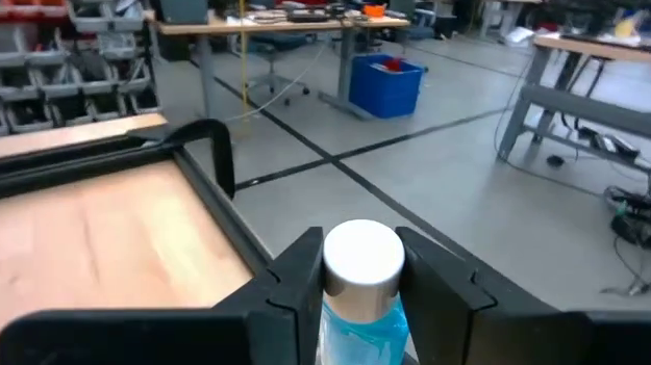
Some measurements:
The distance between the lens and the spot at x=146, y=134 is 0.483 m.
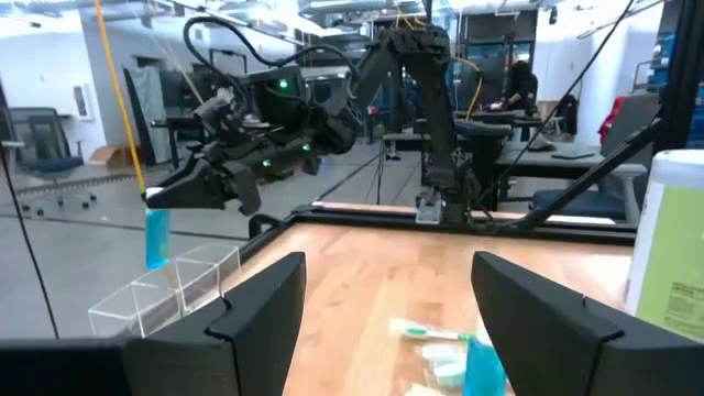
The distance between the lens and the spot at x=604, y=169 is 0.655 m.
